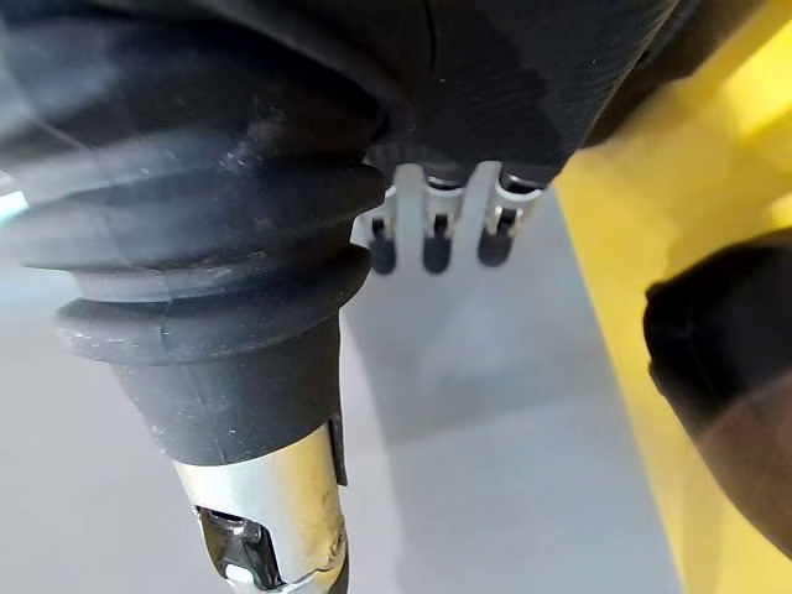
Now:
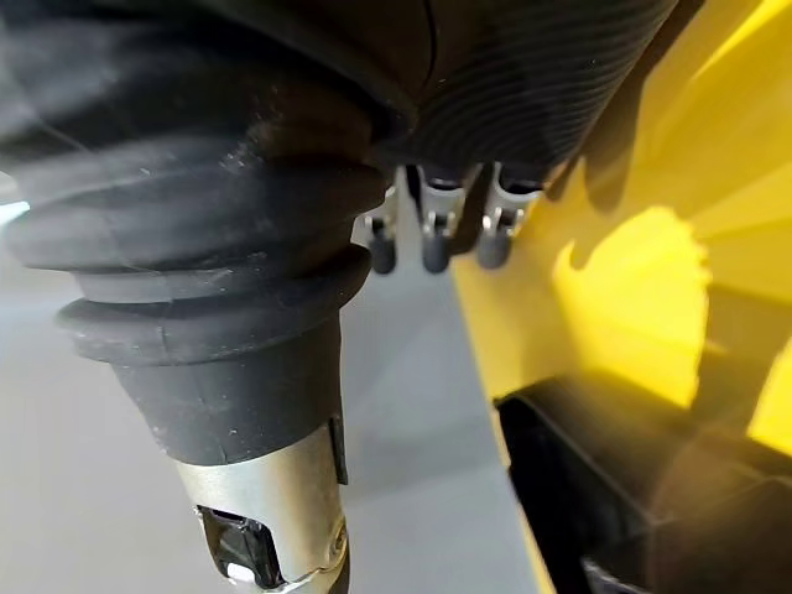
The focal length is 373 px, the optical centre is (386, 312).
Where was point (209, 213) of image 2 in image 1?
on the gripper
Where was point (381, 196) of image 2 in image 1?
on the gripper
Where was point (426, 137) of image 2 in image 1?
on the gripper
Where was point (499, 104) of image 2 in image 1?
on the gripper
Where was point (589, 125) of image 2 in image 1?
on the gripper
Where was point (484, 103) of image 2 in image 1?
on the gripper
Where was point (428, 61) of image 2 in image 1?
on the gripper
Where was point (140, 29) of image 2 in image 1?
on the gripper
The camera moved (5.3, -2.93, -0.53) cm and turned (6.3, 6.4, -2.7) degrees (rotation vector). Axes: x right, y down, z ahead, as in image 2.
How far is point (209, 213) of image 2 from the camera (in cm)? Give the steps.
In image 1: it moves with the camera, so can't triangulate
Depth by eye: about 5.1 cm
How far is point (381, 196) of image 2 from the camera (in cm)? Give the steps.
In image 1: it moves with the camera, so can't triangulate
Depth by eye: about 7.0 cm
